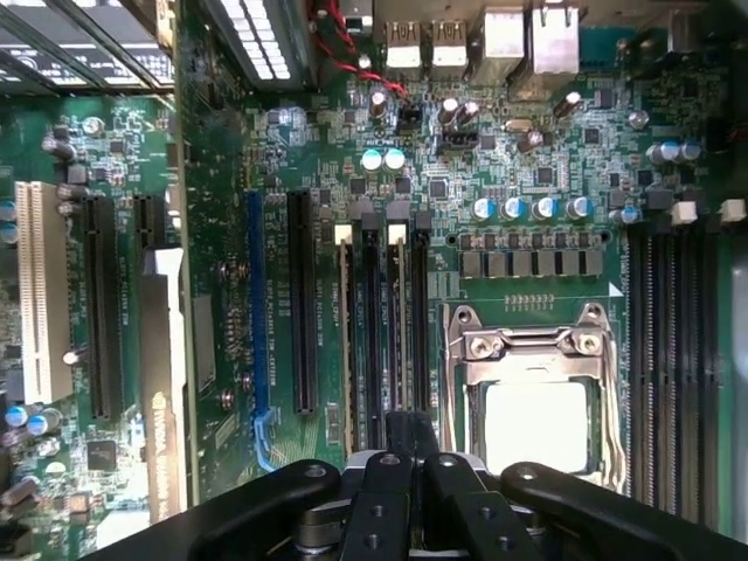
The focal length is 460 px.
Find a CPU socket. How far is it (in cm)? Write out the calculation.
Position in the image: (541, 385)
Endpoints: (446, 401), (617, 396)
Span in the image = √((617 - 446)² + (401 - 396)²) = 171 px
True span ≈ 7.4 cm
Distance from the camera = focal length × true span / span in the image = 460 × 7.4 / 171 = 19.9 cm
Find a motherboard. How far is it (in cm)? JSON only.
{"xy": [248, 271], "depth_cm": 17.7}
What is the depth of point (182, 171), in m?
0.119
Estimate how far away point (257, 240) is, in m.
0.189
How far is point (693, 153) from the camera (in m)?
0.190
